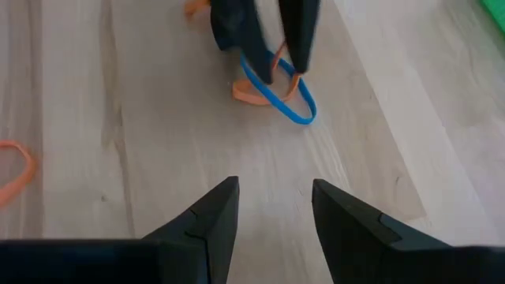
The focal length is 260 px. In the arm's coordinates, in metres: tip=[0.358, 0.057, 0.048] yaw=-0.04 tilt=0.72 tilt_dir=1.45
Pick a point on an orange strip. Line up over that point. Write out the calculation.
Orange strip: at (11, 189)
Spot straight below the gripper: (264, 203)
Offset right in the picture ~ -0.147 m
Offset up in the picture ~ 0.005 m
Picture right, in the arm's axes = (cos(yaw), sin(yaw)) = (cos(-0.04), sin(-0.04)) = (0.999, -0.040)
Picture up, in the arm's axes = (-sin(yaw), cos(yaw)) = (0.040, 0.999)
Move = offset right * picture right + offset up * picture up = -0.147 * (0.999, -0.040) + 0.005 * (0.040, 0.999) = (-0.147, 0.011) m
New position = tip + move = (0.358, 0.057) + (-0.147, 0.011) = (0.211, 0.068) m
Length of the move = sqrt((-0.147)**2 + 0.011**2) = 0.147 m
Already lined up (within 0.02 m)? 0.147 >= 0.02, so no
